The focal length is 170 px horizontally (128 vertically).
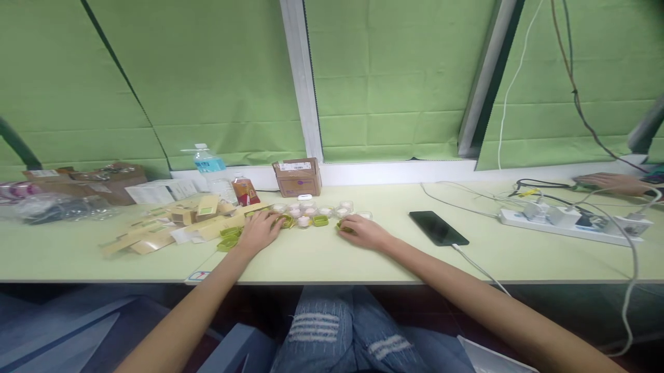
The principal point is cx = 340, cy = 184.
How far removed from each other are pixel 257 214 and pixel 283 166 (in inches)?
12.23

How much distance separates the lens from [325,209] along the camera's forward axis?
21.83 inches

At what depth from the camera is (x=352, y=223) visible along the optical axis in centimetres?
40.7

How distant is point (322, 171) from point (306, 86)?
502mm

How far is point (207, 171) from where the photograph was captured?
62.8cm

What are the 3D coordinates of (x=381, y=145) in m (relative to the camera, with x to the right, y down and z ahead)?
(0.214, -0.274, 0.877)

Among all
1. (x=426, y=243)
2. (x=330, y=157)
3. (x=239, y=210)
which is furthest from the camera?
(x=330, y=157)

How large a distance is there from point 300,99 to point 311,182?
1.613ft

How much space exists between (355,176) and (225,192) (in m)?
0.617

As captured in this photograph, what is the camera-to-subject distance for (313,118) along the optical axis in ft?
2.527

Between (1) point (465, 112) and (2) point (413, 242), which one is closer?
(2) point (413, 242)

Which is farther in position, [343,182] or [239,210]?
[343,182]

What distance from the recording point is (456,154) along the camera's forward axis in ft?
2.902

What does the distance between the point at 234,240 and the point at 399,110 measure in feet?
3.017

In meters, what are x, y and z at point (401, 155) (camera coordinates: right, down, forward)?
(0.328, -0.212, 0.908)

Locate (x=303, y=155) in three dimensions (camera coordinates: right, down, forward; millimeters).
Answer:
(-216, -219, 947)

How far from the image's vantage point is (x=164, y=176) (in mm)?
897

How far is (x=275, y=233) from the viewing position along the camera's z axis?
0.437 m

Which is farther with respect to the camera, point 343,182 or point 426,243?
point 343,182

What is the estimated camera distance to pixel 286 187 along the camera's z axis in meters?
0.716

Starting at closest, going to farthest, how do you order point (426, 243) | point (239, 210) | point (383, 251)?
point (383, 251)
point (426, 243)
point (239, 210)

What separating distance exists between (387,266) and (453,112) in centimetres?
93.9

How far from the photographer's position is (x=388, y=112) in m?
0.775
